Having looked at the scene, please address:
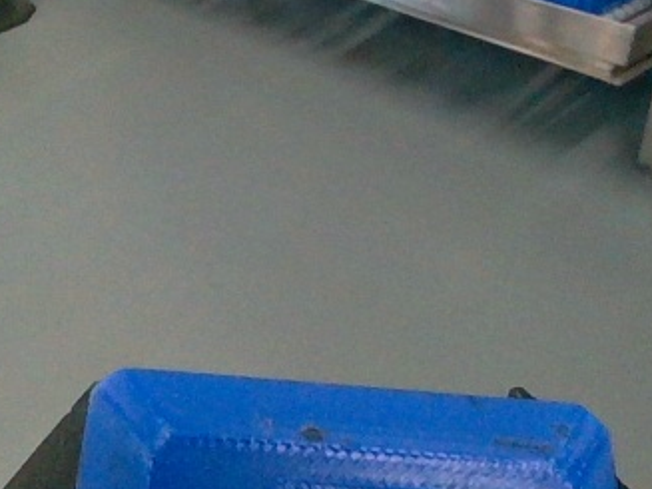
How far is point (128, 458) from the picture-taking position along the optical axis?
2.62 inches

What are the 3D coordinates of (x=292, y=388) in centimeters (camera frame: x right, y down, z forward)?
(-0.3, 1.3, 7.2)

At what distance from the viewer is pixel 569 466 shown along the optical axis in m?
0.069

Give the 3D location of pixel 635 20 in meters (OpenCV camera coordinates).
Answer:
(0.525, -0.385, 1.416)

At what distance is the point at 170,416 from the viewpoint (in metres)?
0.068

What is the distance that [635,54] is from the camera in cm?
143.9

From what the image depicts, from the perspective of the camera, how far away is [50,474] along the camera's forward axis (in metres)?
0.072

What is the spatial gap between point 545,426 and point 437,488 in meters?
0.012

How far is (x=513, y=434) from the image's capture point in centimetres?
7.1

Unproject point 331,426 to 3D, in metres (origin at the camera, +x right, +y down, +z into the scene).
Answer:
(0.000, 0.015, 0.068)

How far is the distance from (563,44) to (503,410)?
1519 mm

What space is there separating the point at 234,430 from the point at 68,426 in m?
0.019

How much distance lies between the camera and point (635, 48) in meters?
1.427

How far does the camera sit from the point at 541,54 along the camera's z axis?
152.3 centimetres

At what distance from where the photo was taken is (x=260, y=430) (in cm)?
6.7
